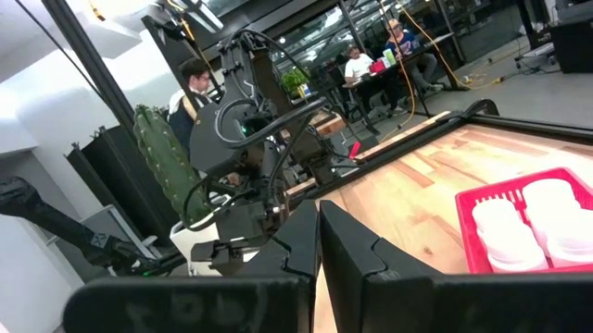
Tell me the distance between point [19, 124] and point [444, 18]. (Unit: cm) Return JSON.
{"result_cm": 563.5}

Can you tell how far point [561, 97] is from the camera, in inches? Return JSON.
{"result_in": 100.4}

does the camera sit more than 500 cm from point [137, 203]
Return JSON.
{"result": false}

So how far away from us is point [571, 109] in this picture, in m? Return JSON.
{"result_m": 2.298}

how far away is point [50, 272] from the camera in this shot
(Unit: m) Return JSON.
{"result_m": 2.944}

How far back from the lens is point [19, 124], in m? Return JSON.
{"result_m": 3.503}

